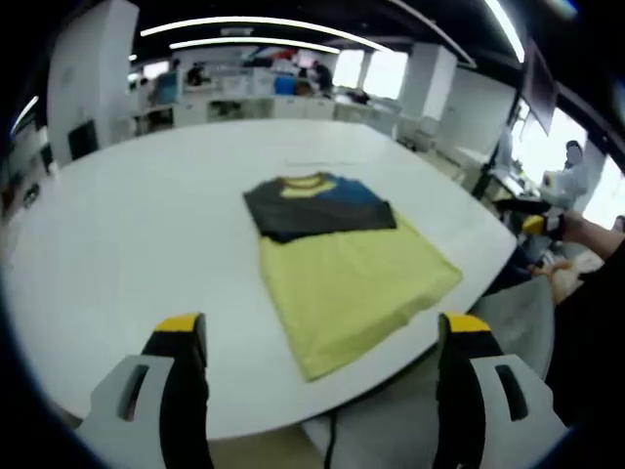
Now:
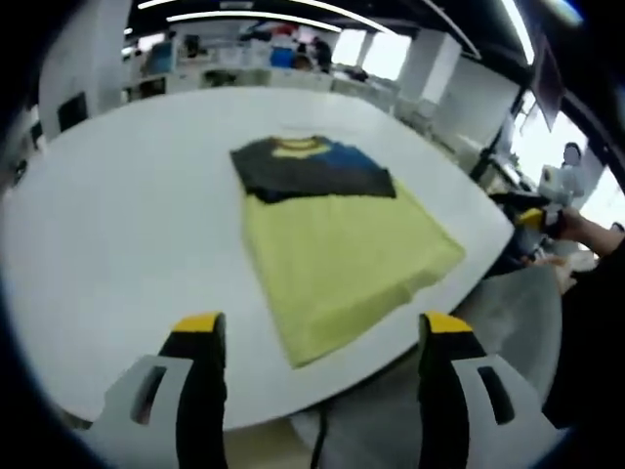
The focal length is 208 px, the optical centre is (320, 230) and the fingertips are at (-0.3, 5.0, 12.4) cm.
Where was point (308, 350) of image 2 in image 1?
[319, 367]
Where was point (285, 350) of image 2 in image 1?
[298, 367]
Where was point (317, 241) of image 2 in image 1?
[325, 276]
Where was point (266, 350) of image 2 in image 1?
[281, 367]
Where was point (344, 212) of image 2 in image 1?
[349, 247]
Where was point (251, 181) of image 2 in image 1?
[264, 224]
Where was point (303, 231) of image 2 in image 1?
[312, 267]
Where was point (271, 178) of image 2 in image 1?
[282, 219]
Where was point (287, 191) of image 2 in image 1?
[297, 232]
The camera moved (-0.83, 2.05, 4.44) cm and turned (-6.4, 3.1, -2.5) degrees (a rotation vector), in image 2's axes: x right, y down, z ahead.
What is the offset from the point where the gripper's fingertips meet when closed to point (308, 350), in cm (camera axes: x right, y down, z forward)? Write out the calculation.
Same point in image 1: (319, 367)
Lens distortion: too large to triangulate
Estimated depth ≈ 18.4 cm
Right of the camera ≈ -1.2 cm
Down from the camera ≈ 12.1 cm
From the fingertips = (right, down, depth) - fingertips = (-1.2, 12.1, 18.4) - (-0.3, 5.0, 12.4) = (-0.9, 7.1, 6.0) cm
Between the fingers? no
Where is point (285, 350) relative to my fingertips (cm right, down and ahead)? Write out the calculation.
Same point in image 1: (298, 367)
Lens distortion: too large to triangulate
Estimated depth ≈ 17.9 cm
Right of the camera ≈ -3.4 cm
Down from the camera ≈ 11.9 cm
From the fingertips = (right, down, depth) - fingertips = (-3.4, 11.9, 17.9) - (-0.3, 5.0, 12.4) = (-3.1, 6.9, 5.5) cm
Between the fingers? no
